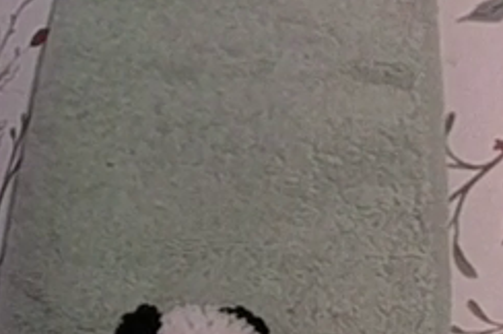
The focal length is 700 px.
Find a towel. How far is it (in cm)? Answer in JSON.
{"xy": [221, 306], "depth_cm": 18.9}
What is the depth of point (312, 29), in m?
0.218
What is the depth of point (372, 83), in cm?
20.6
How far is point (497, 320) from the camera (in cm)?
17.1
